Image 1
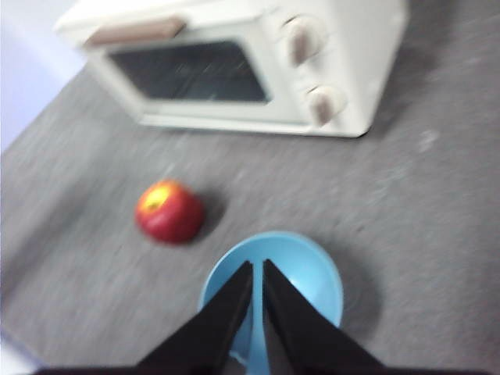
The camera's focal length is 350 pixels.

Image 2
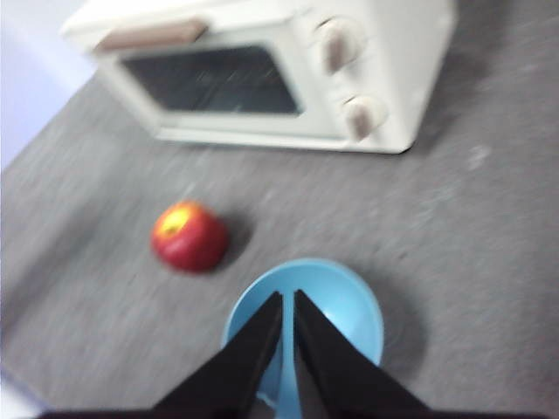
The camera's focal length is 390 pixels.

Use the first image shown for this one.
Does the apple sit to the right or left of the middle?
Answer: left
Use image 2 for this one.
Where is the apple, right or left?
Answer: left
